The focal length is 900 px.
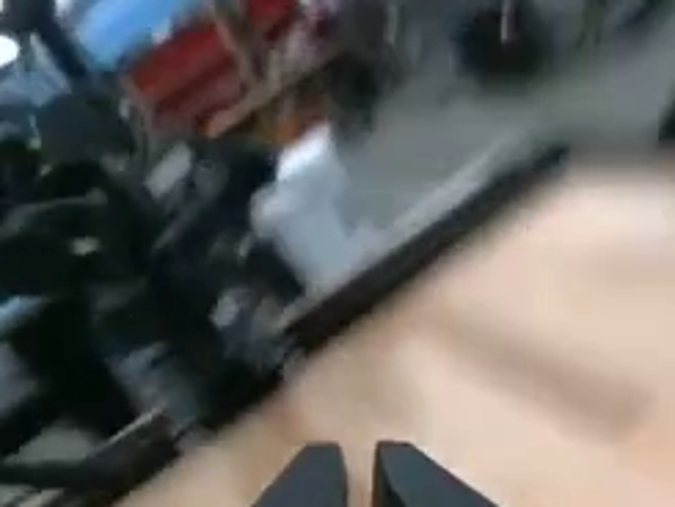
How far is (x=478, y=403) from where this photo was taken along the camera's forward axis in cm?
53.7

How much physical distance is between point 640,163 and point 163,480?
464 millimetres

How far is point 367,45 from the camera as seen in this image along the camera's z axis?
16.568 ft

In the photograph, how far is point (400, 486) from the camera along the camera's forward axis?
0.301ft

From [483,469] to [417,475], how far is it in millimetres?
391

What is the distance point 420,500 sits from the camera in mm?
87

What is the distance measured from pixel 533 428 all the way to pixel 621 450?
0.065 m

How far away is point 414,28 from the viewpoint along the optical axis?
509.4cm

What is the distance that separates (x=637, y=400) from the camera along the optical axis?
44.7 centimetres

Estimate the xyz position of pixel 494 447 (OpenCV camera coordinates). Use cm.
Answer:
(8.3, 10.4, 48.0)

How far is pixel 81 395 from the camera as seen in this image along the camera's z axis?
1.127 metres

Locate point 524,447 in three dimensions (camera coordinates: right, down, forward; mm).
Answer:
(96, 101, 465)

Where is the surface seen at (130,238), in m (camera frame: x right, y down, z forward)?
(-0.165, -0.011, 0.706)

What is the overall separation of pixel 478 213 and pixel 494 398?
1.170ft

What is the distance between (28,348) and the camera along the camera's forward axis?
1109 mm

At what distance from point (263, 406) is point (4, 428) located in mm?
517

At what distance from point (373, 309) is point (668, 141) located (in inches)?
10.78

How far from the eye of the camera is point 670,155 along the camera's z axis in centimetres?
71.7
